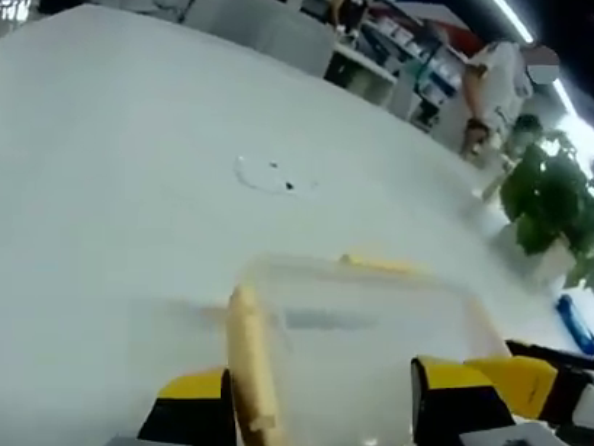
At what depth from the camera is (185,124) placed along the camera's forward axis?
31.1 cm

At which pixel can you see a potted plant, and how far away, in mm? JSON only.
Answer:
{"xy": [559, 205], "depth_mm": 427}

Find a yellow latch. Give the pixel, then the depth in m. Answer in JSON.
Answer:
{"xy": [247, 349], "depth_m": 0.104}

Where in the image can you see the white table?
(37, 196)

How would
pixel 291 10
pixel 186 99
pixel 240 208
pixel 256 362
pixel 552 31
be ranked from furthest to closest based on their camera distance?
pixel 552 31 > pixel 291 10 > pixel 186 99 > pixel 240 208 > pixel 256 362

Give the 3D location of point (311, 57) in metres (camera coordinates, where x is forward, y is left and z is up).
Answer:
(0.826, -0.035, 0.494)

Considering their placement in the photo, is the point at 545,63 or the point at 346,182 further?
the point at 545,63

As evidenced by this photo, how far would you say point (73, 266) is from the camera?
14.7 cm

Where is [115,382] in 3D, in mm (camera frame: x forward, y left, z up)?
(118, 92, -78)

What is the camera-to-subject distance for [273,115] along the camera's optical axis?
0.44 metres

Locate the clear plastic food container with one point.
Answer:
(343, 363)

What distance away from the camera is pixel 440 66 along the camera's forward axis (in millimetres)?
4347

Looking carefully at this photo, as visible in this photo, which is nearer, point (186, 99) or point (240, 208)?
point (240, 208)

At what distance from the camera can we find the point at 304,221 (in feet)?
0.94

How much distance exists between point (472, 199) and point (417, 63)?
11.892ft

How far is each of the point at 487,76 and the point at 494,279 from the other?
1.16 m

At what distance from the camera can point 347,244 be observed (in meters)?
0.29

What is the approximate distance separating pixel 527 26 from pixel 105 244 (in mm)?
4902

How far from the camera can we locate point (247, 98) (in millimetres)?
446

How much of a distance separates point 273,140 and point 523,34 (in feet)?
15.49

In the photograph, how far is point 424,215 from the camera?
447 mm
